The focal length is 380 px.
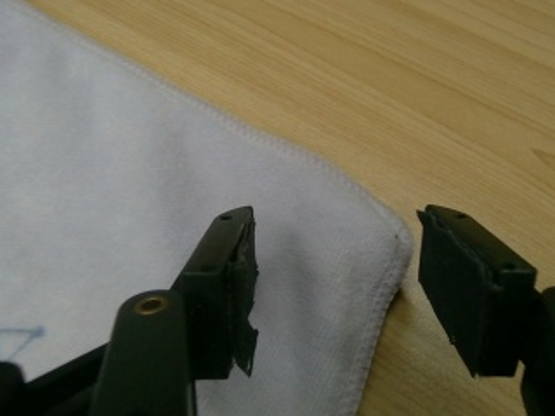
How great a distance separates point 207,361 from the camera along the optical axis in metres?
0.069

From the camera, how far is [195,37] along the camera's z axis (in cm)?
15.5

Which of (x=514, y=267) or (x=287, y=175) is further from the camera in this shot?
(x=287, y=175)

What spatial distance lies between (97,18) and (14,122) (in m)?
0.054

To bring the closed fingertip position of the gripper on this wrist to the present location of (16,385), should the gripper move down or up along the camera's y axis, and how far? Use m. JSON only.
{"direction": "down", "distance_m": 0.018}

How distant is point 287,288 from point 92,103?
101 mm

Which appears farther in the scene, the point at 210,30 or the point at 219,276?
the point at 210,30

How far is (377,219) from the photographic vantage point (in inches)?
4.11

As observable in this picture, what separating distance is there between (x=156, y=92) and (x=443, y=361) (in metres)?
0.134

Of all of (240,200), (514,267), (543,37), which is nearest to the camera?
(514,267)

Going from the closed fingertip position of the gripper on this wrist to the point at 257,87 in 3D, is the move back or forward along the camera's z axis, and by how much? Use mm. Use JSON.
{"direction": "forward", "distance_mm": 35}

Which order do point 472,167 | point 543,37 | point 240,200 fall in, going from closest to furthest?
1. point 240,200
2. point 472,167
3. point 543,37

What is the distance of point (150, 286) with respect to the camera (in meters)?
0.101

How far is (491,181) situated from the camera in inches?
5.17

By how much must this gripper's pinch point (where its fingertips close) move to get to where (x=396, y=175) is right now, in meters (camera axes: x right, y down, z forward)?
(0.025, -0.018, 0.021)

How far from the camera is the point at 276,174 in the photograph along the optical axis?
0.115 metres

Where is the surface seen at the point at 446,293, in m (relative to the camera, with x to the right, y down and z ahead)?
(0.037, 0.019, 0.079)

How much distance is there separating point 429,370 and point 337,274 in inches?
1.69

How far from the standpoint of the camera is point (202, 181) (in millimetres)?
116

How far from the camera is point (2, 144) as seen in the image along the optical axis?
0.135 meters

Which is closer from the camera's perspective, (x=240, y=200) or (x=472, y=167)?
(x=240, y=200)

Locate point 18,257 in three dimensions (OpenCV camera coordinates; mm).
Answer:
(-79, 15, 122)

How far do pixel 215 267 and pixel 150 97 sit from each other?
97 mm

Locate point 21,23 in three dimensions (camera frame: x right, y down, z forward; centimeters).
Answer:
(-10.0, -7.3, 15.6)

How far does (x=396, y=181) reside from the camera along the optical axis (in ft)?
0.430

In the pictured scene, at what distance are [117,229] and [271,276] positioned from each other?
0.056 meters

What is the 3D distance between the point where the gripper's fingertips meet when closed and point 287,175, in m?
0.022
